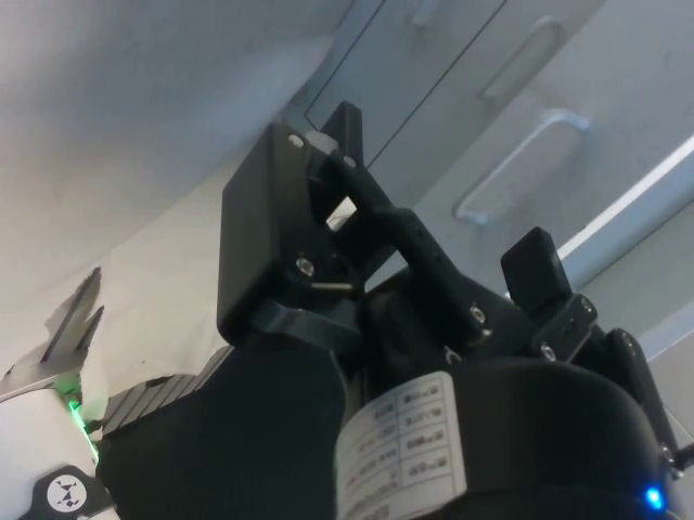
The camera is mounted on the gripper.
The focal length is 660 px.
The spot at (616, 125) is 23 cm above the table.
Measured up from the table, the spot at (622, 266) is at 28 cm.
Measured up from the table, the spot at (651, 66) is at 22 cm.
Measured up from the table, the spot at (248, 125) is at 2 cm.
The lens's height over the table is 27 cm.
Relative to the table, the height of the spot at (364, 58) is 3 cm.
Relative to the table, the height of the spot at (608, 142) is 23 cm.
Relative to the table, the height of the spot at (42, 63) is 0 cm.
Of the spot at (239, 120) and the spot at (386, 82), the spot at (386, 82) is higher.
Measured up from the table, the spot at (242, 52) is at 0 cm.
